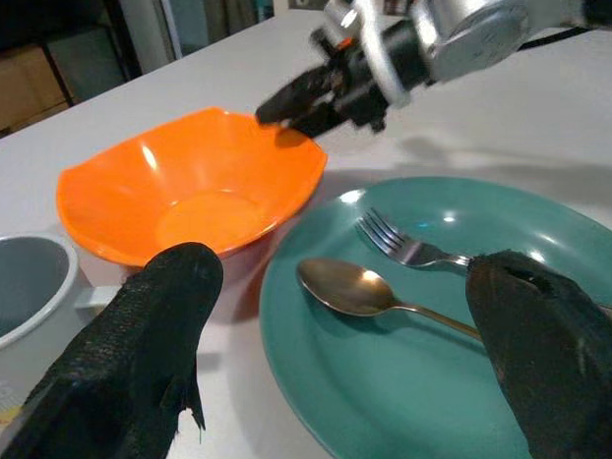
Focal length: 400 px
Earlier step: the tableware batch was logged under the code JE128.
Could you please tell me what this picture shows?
A robot arm touches the rim of an orange bowl on a white table, beside a pale mug and a green plate holding a fork and a spoon, with dark gripper fingers in the foreground.

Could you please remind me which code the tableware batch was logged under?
The tableware batch was logged under the code JE128.

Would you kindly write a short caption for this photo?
Robot grippers around an orange bowl and a green plate with cutlery.

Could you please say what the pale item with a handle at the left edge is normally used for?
Holding drinks.

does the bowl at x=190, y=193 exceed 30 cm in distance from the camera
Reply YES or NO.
YES

